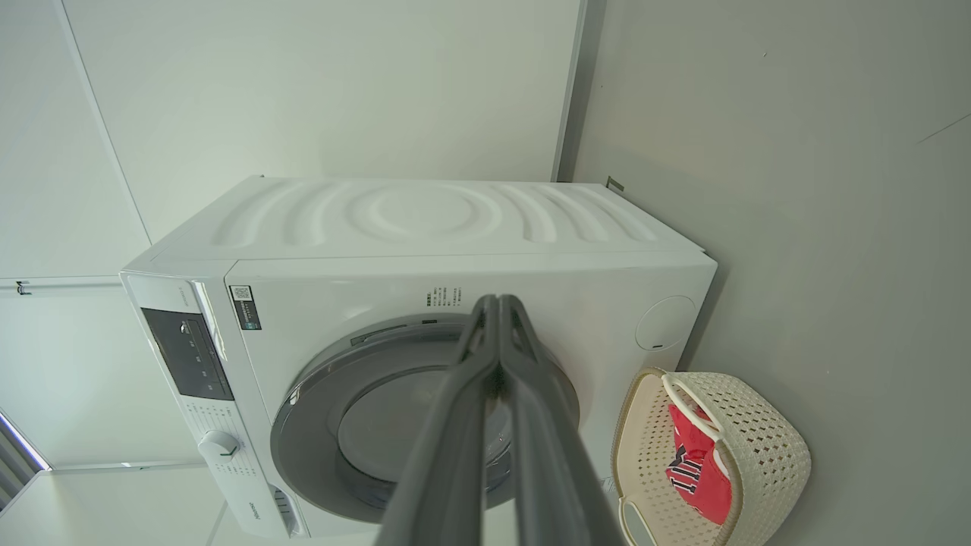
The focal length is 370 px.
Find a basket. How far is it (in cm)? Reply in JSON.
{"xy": [760, 456], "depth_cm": 40.1}
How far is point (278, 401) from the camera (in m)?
0.543
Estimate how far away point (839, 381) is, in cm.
41.7
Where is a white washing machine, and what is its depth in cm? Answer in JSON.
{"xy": [305, 294], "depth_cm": 46.8}
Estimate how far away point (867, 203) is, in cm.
35.7
